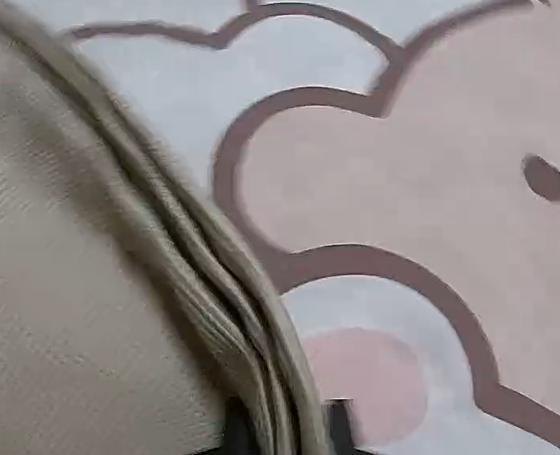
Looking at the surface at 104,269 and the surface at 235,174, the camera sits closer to the surface at 104,269.
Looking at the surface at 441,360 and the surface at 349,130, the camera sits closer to the surface at 441,360.
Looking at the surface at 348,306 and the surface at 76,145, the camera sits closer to the surface at 76,145.
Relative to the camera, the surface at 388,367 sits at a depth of 6.2 inches.
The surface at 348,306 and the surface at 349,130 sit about 3.0 inches from each other.
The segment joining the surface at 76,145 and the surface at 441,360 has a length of 5.5 inches.
